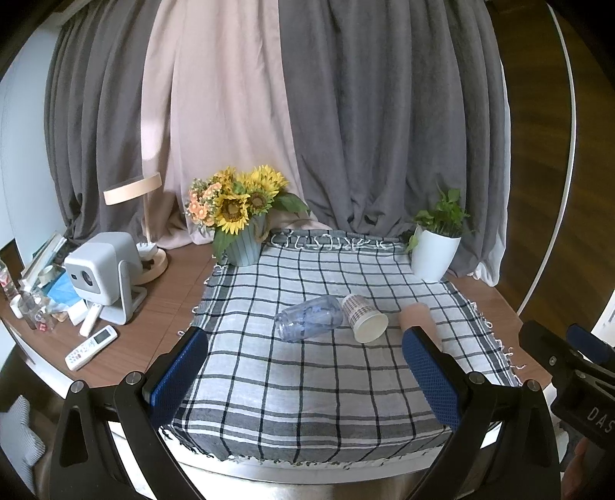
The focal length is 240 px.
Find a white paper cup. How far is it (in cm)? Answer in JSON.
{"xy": [368, 323], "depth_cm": 40.6}
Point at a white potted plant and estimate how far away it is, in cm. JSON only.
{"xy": [434, 242], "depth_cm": 54.5}
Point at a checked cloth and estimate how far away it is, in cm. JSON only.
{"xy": [331, 398], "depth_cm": 32.8}
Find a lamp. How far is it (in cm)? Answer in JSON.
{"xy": [137, 186], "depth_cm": 44.3}
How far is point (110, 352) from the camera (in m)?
0.342
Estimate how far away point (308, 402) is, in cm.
32.1
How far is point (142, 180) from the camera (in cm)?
44.7
